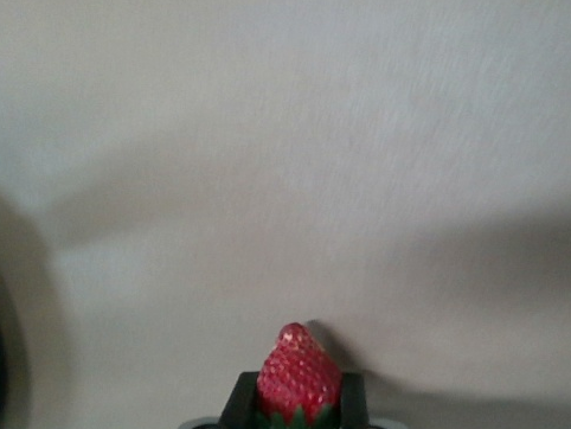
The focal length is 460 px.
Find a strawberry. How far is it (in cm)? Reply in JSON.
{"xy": [300, 379], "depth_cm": 14.2}
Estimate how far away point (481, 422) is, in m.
0.150
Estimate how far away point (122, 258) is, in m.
0.204
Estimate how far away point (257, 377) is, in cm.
15.2
